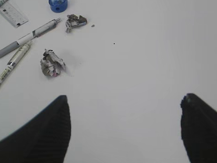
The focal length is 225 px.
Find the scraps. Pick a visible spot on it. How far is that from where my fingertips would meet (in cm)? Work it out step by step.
Where the fingertips would meet: at (125, 100), depth ≈ 12.1 cm
Scraps: at (53, 63), depth ≈ 37.7 cm
Forward = object depth - fingertip depth = 37.7 - 12.1 = 25.6 cm
Right of the fingertips ≈ -12.2 cm
Down from the fingertips ≈ -0.8 cm
Total distance = √(forward² + right² + down²) = √(25.6² + (-12.2)² + (-0.8)²) = 28.4 cm
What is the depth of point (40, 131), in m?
0.083
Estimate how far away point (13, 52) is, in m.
0.417
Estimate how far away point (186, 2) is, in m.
0.494
